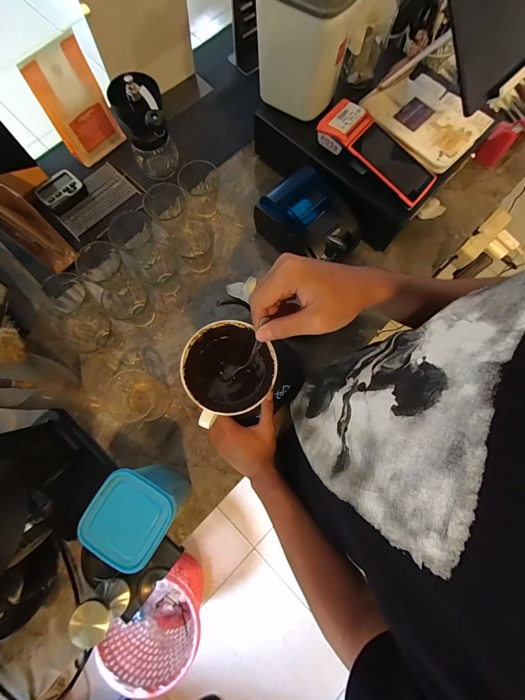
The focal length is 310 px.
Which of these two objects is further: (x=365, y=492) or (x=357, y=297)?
(x=357, y=297)

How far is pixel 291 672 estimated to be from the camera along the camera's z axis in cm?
125.4

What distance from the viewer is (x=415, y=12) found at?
0.622 metres

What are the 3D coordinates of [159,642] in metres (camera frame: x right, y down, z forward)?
(-0.374, 1.064, 1.127)

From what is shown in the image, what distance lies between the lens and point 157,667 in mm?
1045

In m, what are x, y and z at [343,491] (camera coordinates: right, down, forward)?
(0.064, 0.113, 0.247)

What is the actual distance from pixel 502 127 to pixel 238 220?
0.570 metres

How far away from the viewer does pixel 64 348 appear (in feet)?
1.918

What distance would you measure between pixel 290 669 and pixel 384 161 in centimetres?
181.7

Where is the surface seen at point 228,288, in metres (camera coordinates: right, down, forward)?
(-0.068, -0.123, 0.620)

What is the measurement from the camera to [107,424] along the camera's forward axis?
0.560m

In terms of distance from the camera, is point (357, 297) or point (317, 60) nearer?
point (357, 297)

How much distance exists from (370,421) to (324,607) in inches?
9.59

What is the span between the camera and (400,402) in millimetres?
239

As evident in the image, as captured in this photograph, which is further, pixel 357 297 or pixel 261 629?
pixel 261 629

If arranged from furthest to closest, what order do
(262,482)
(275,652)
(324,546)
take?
(275,652), (262,482), (324,546)

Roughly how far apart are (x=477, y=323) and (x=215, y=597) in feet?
5.088

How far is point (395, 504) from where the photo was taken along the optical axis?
195 millimetres

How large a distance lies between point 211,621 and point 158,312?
1.360m

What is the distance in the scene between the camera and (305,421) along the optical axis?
38.5cm

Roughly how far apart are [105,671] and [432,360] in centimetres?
144.4

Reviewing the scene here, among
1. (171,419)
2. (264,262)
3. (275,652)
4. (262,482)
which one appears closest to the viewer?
(262,482)

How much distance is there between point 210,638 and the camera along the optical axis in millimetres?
1269
